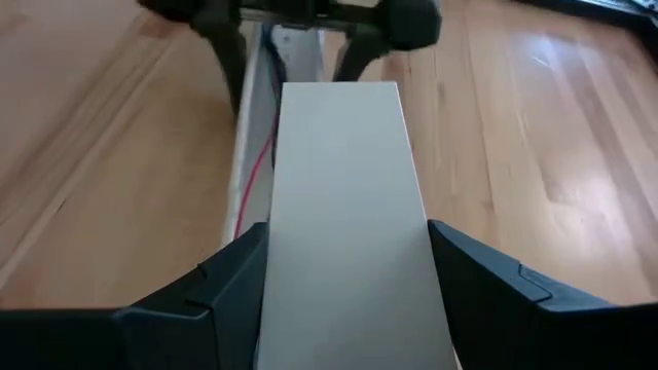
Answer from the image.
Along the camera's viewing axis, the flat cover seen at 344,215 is 4 in out.
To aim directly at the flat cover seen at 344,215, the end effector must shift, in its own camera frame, up.
